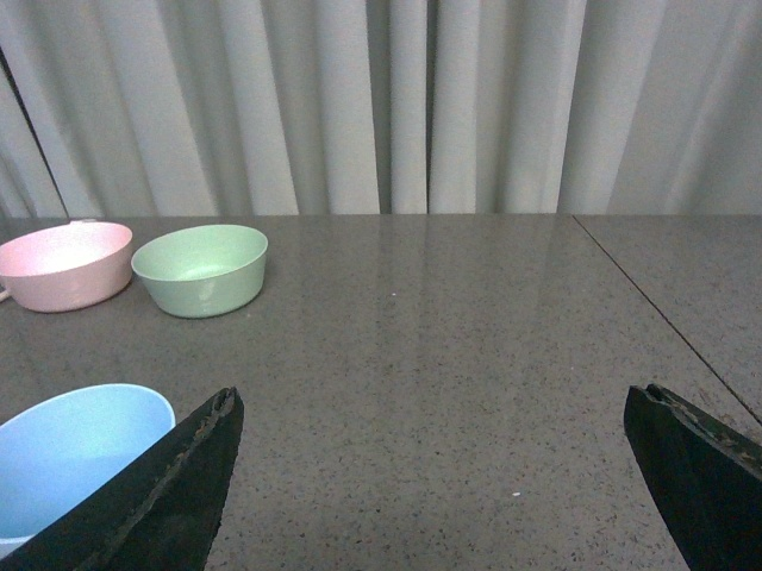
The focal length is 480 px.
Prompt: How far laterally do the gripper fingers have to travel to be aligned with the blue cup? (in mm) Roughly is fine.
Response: 156 mm to the left

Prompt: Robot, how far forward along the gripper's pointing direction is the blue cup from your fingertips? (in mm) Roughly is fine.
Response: 79 mm

